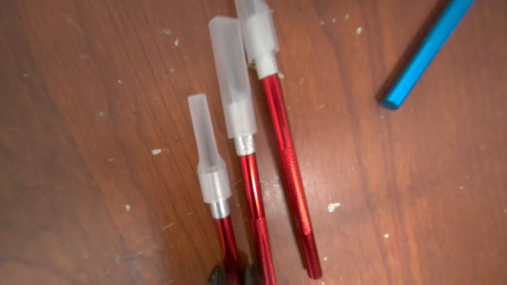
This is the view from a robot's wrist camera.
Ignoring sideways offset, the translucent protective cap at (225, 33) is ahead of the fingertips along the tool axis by 32 millimetres.
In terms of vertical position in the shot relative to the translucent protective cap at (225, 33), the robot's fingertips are further down.
